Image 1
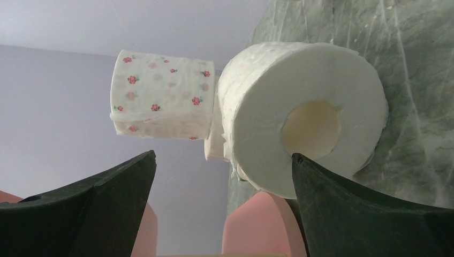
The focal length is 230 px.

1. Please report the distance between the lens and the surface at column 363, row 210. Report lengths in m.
The distance from the camera to the surface at column 363, row 210 is 0.067 m.
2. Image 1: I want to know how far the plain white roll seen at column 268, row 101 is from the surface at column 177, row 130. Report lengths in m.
Taking depth into account, the plain white roll seen at column 268, row 101 and the surface at column 177, row 130 are 0.183 m apart.
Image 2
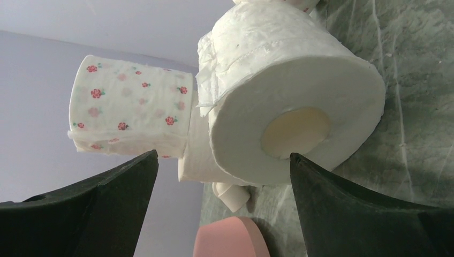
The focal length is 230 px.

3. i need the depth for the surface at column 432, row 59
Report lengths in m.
The surface at column 432, row 59 has a depth from the camera of 0.116 m.
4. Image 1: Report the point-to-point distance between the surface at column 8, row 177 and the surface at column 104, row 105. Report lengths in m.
Measured in 3D, the distance from the surface at column 8, row 177 to the surface at column 104, row 105 is 0.316 m.
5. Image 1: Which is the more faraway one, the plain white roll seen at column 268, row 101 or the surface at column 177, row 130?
Between the plain white roll seen at column 268, row 101 and the surface at column 177, row 130, the greater distance from the camera belongs to the surface at column 177, row 130.
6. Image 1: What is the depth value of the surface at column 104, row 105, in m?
The range from the camera to the surface at column 104, row 105 is 0.706 m.
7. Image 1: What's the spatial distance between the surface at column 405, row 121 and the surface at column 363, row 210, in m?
The direct distance between the surface at column 405, row 121 and the surface at column 363, row 210 works out to 0.100 m.
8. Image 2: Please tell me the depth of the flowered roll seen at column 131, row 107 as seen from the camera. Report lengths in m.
The flowered roll seen at column 131, row 107 lies at roughly 0.232 m from the camera.
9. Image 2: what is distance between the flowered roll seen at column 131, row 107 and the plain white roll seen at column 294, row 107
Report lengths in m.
The segment joining the flowered roll seen at column 131, row 107 and the plain white roll seen at column 294, row 107 has a length of 0.176 m.
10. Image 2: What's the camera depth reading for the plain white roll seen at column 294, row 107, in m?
The distance from the camera to the plain white roll seen at column 294, row 107 is 0.116 m.
